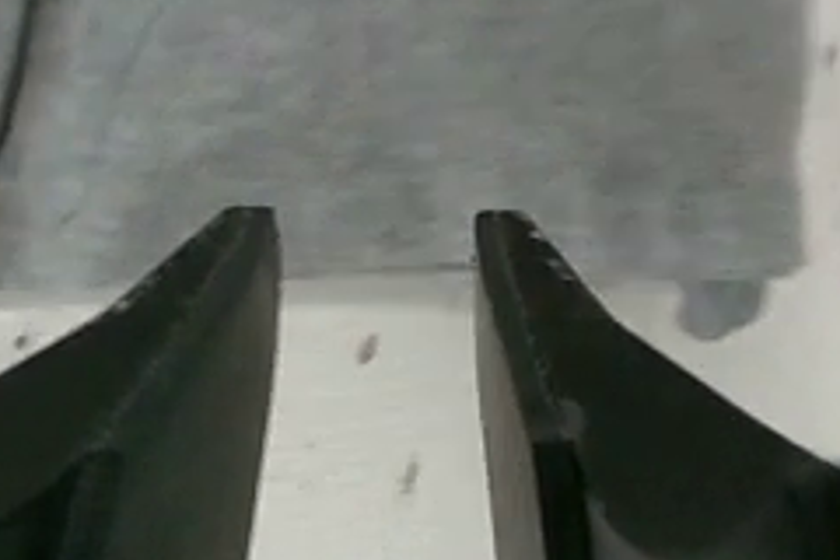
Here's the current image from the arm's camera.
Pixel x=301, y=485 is 0 inches above the table.
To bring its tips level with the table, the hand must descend 3 inches.
